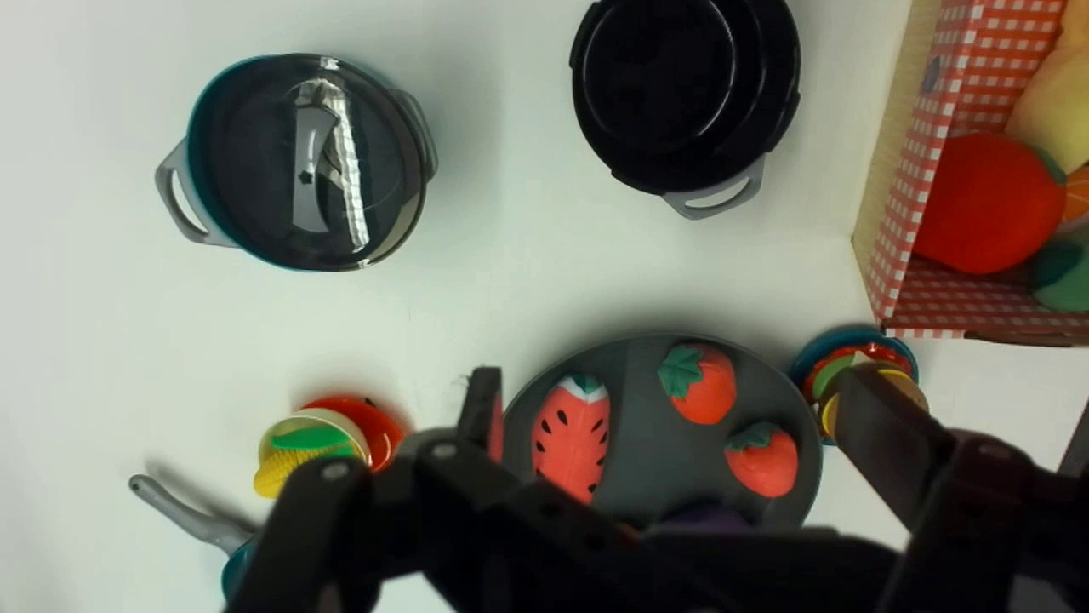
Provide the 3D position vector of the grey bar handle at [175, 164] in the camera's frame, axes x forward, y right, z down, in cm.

(32.5, -19.3, -7.5)

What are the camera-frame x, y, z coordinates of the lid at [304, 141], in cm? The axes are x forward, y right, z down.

(30.6, -11.9, -8.2)

